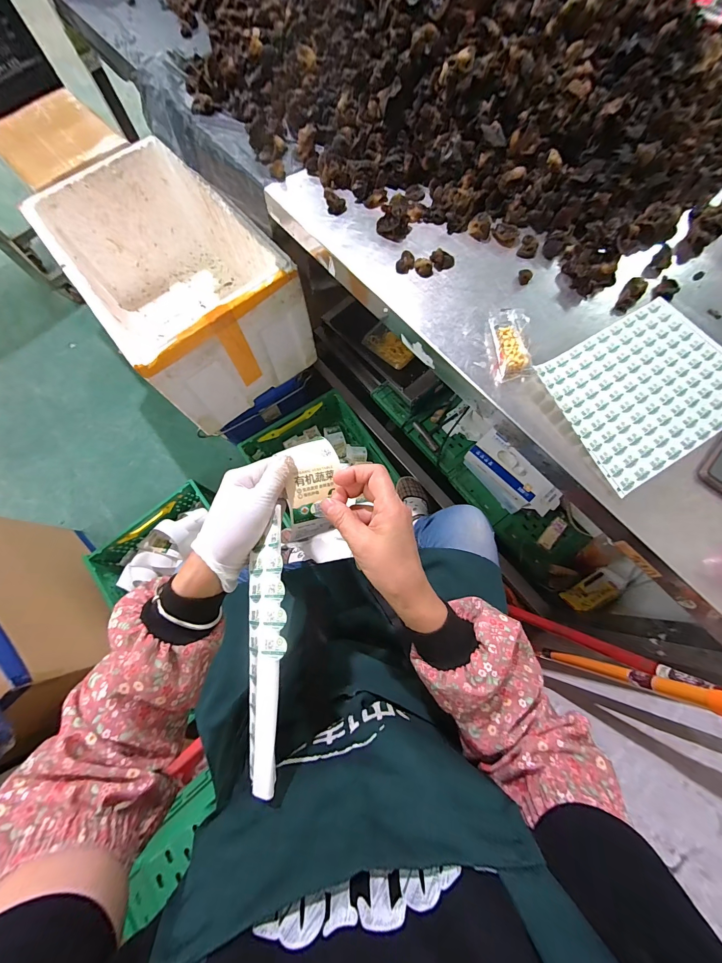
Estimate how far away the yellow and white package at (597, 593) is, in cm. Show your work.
Edges: (570, 607), (621, 577)
Real span ~ 16.0 cm
Span in the image = sqrt((621 - 570)**2 + (607 - 577)**2) = 59 px
Focal length ~ 340 px
Distance = focal length * real span / span in the image = 340 * 16.0 / 59 = 92.2 cm
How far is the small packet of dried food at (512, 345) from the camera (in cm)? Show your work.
Edges: (507, 309), (514, 378)
Real span ~ 10.6 cm
Span in the image = sqrt((514 - 507)**2 + (378 - 309)**2) = 69 px
Distance = focal length * real span / span in the image = 340 * 10.6 / 69 = 52.2 cm
